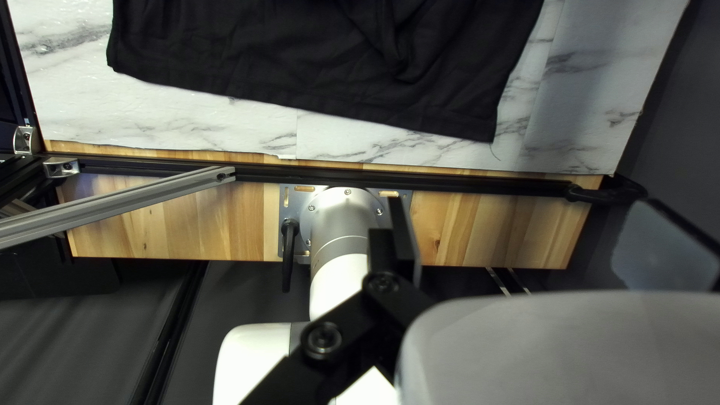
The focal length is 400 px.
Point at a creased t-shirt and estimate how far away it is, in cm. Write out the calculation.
Position in the image: (401, 63)
Edges: (115, 70), (511, 70)
Apparent span = 511 − 115 = 396 px
Physical span ≈ 46.8 cm
Depth = focal length × physical span ÷ apparent span = 400 × 46.8 ÷ 396 = 47.3 cm
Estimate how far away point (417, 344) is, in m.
0.074
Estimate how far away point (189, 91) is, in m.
0.473
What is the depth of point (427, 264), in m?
0.630
